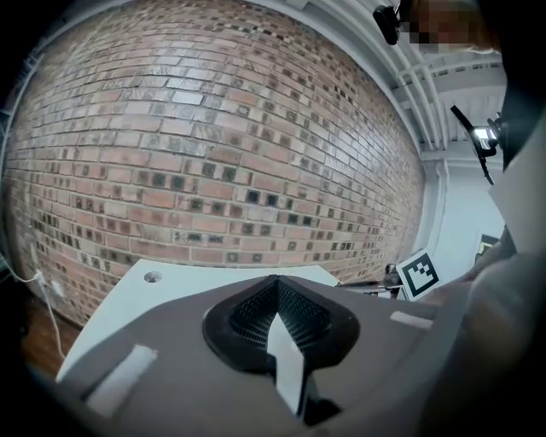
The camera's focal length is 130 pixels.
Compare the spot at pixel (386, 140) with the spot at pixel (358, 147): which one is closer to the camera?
The spot at pixel (358, 147)
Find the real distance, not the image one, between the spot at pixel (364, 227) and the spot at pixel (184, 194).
40.1 inches
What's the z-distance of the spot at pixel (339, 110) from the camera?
21.4 inches
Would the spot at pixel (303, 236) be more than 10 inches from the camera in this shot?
Yep
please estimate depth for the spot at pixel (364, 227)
31.0 inches
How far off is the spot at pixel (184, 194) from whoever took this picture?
14.4 inches
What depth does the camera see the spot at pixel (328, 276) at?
22.1 inches
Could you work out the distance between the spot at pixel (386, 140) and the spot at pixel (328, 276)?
45.6 inches
